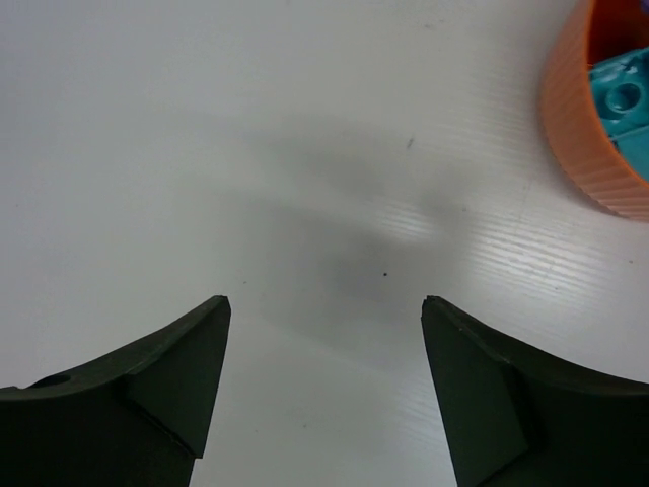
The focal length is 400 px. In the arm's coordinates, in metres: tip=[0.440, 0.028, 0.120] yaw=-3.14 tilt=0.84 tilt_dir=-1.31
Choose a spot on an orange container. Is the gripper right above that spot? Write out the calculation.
Orange container: pixel (602, 29)
Going straight down, the gripper lands at: (378, 270)
Gap right in the image ≈ 0.111 m
Gap up in the image ≈ 0.117 m
Image right, in the arm's axes = (cos(yaw), sin(yaw)) = (cos(-3.14), sin(-3.14)) = (-1.000, -0.002)
Image up, in the arm's axes = (-sin(yaw), cos(yaw)) = (0.002, -1.000)
Move = gap right * image right + gap up * image up = 0.111 * (-1.000, -0.002) + 0.117 * (0.002, -1.000) = (-0.111, -0.117) m
Goal = tip + move = (0.440, 0.028) + (-0.111, -0.117) = (0.329, -0.089) m
Length of the move = sqrt((-0.111)^2 + (-0.117)^2) = 0.161 m
Lined up (within 0.02 m)? 0.161 >= 0.02, so no
